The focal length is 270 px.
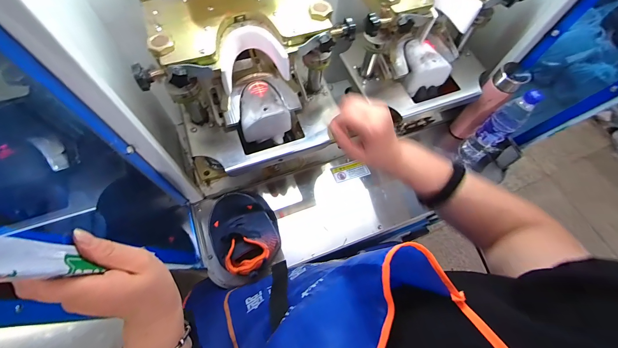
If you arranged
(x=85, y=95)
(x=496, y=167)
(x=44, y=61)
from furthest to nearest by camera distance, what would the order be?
(x=496, y=167) > (x=85, y=95) > (x=44, y=61)

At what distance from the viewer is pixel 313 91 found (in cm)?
59.9

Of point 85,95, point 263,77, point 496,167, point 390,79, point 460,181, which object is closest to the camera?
point 85,95

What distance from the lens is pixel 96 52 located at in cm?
39.0

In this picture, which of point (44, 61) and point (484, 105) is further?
point (484, 105)

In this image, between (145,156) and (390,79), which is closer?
(145,156)

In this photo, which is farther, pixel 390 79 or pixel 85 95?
pixel 390 79

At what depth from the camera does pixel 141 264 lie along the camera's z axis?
0.858ft

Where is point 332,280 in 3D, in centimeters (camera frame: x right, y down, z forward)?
(3.1, 14.3, 36.5)

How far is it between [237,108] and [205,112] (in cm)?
7.3

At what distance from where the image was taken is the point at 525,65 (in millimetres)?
629

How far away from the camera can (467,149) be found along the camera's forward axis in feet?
2.517

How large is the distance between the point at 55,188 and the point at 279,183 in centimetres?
48.9

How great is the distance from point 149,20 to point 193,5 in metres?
0.073

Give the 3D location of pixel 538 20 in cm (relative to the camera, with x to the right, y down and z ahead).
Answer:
(47.8, -32.1, 57.2)

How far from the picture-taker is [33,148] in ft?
1.603

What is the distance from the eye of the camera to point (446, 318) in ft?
0.856

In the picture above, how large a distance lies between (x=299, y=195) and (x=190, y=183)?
35.8cm

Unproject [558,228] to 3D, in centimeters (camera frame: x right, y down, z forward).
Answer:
(31.4, 6.8, 34.5)

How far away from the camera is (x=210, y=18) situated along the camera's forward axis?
1.419 ft

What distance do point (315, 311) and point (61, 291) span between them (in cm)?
23.9

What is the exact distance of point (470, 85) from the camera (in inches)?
25.50

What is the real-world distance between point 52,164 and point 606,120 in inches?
107.30
